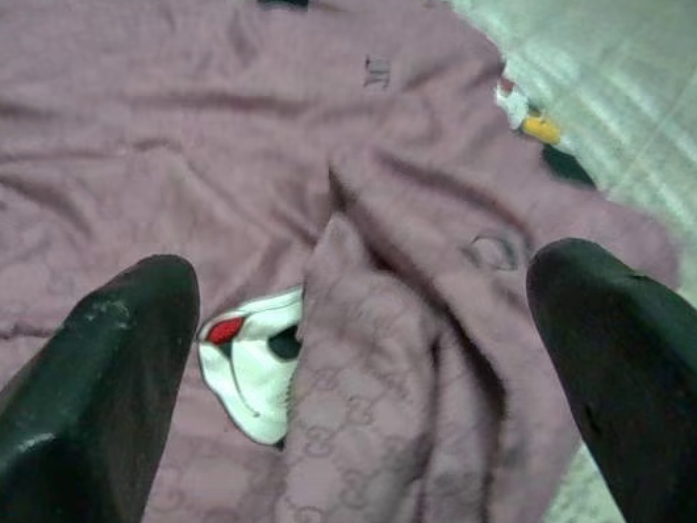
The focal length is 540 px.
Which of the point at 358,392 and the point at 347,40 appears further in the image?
the point at 347,40

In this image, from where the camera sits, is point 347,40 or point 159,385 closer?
point 159,385

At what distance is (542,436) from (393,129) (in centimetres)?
25.9

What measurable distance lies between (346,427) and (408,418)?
20 mm

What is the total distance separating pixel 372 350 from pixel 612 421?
118 millimetres

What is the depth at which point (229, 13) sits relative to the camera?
49.5 cm

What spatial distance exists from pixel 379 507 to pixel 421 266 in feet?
0.320

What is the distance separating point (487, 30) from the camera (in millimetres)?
665

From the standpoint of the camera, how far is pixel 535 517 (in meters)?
0.186

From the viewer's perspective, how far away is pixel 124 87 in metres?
0.364

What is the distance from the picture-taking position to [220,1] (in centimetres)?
51.0

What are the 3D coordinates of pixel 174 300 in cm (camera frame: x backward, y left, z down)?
(-9.0, 2.9, 0.7)

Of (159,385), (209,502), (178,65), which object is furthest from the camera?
(178,65)

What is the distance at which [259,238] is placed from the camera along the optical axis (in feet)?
0.896

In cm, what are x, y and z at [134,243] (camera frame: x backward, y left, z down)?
(-26.3, 10.6, -0.9)

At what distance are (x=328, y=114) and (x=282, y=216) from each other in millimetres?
133

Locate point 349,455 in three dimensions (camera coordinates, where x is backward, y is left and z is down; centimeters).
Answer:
(-16.6, 0.0, 5.9)

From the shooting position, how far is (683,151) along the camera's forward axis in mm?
534

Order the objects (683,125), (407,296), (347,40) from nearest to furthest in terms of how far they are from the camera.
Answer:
1. (407,296)
2. (347,40)
3. (683,125)

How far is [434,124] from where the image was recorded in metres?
0.416

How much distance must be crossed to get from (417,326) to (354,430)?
47mm

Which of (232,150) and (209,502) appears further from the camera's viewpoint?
(232,150)

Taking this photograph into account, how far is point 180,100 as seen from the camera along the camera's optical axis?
36.6 cm
